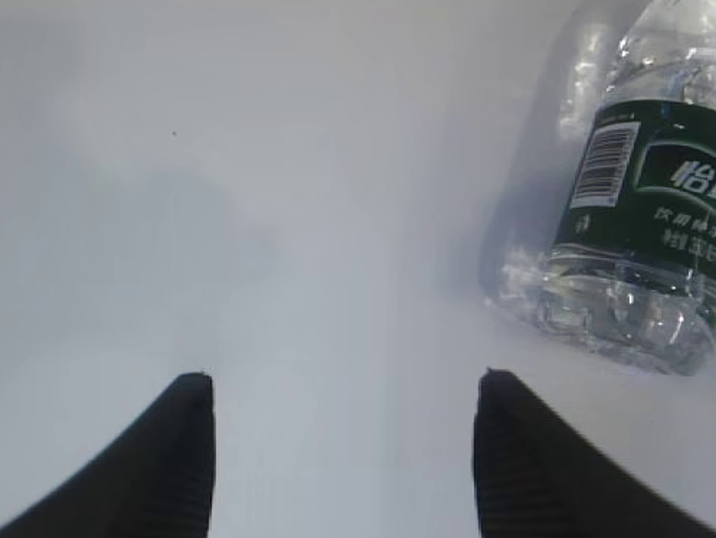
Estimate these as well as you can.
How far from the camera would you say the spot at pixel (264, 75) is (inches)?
Roughly 12.2 in
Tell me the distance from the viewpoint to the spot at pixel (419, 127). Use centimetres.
Roughly 30.3 cm
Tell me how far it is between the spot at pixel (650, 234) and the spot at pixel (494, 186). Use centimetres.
Roughly 7.7 cm
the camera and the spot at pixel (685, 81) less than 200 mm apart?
No
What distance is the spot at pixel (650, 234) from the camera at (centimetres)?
Roughly 23.4 cm
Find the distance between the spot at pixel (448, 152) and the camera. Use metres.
Roughly 0.301 m
